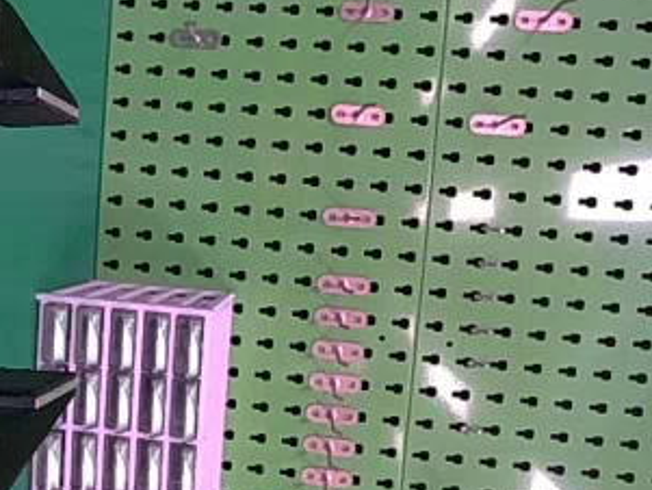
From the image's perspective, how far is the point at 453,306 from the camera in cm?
71.1

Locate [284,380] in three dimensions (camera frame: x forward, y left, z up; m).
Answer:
(0.710, 0.064, -0.207)

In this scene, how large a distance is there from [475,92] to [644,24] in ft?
0.883

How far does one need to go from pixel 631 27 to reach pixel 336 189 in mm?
469

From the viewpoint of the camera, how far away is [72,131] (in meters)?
0.597

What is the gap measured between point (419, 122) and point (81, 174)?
0.504 m

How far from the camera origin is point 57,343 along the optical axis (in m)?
0.536

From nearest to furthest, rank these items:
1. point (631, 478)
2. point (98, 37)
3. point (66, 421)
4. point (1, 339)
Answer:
point (1, 339), point (66, 421), point (98, 37), point (631, 478)

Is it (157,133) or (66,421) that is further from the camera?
(157,133)

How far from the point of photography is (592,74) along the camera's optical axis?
0.699m

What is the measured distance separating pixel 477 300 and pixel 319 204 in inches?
10.75

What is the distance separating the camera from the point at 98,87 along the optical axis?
658mm

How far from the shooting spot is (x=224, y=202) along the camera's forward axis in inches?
27.35

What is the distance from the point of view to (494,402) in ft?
2.445

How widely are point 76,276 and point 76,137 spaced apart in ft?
0.644

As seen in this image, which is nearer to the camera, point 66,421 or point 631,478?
point 66,421

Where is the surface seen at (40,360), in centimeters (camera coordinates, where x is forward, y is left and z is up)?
(54.4, 35.4, -14.4)

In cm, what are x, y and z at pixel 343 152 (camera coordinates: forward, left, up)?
(72.6, -2.5, 14.2)

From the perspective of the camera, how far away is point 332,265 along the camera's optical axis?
70.4 cm

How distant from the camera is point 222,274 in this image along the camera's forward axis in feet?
2.298

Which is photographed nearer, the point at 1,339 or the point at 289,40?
the point at 1,339

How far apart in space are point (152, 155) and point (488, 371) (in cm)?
59.9

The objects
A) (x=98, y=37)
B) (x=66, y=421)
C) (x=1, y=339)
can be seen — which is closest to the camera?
(x=1, y=339)
